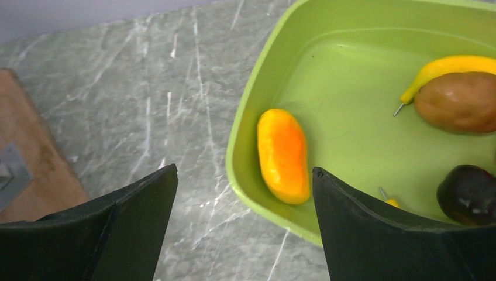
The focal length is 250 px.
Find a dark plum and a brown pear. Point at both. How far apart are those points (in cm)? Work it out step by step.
Dark plum: at (468, 194), depth ≈ 24.1 cm
Brown pear: at (457, 102), depth ≈ 25.6 cm
Gap in the image plane ≈ 9.0 cm
Depth gap = 25.6 - 24.1 = 1.5 cm
Straight-line distance = √(gap in the image plane² + depth gap²) = √(9.0² + 1.5²) = 9.1 cm
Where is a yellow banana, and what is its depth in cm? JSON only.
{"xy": [445, 65], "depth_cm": 28.6}
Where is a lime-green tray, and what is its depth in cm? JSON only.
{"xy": [362, 112], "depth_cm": 33.4}
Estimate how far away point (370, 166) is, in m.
0.318
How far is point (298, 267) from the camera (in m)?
0.314
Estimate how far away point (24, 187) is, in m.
0.438
